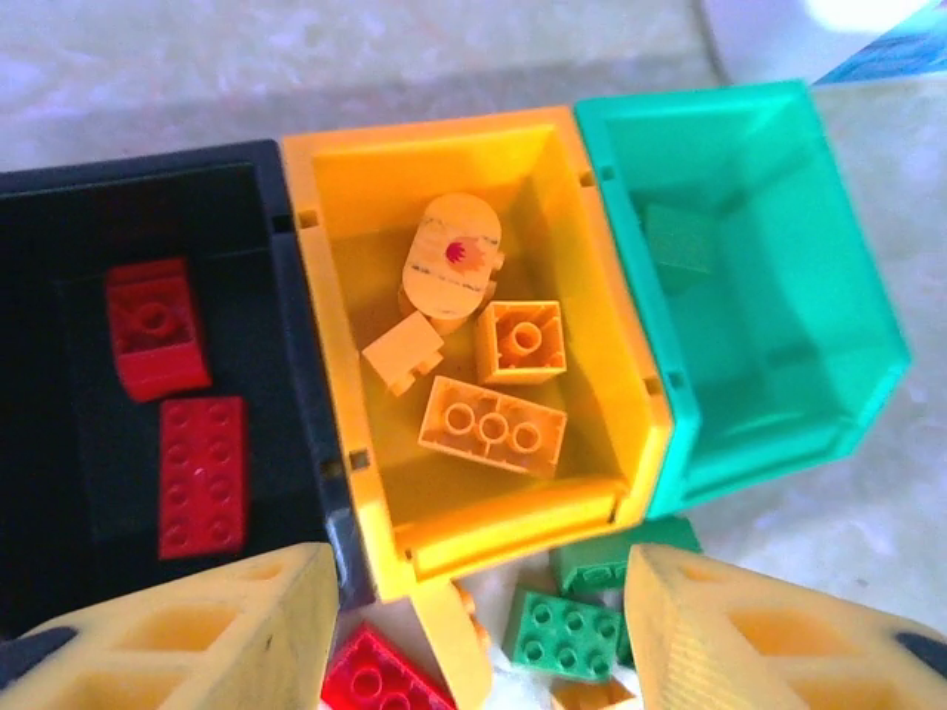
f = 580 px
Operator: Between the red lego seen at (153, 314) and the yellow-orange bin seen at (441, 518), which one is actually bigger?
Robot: yellow-orange bin
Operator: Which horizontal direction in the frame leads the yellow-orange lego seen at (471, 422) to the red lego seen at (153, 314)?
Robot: left
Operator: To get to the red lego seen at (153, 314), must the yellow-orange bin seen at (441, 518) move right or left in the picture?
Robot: left
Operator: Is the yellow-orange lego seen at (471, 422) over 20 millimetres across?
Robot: Yes.
